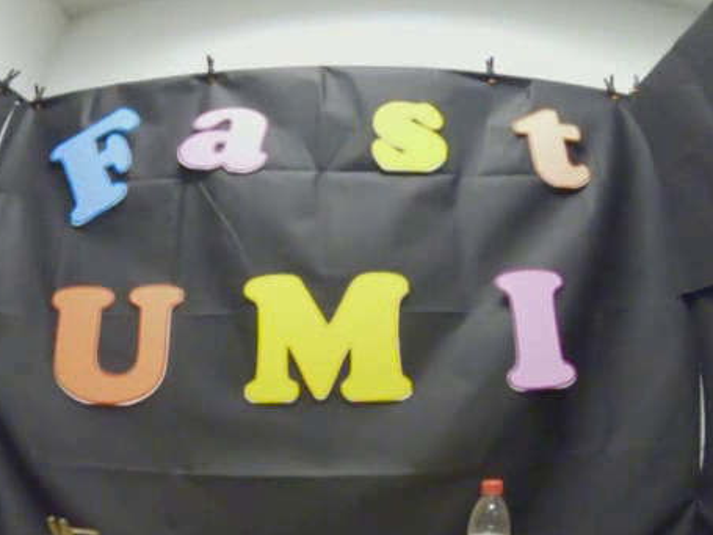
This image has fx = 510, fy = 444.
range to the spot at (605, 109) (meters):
1.290
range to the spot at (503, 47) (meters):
1.412
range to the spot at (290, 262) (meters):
1.135
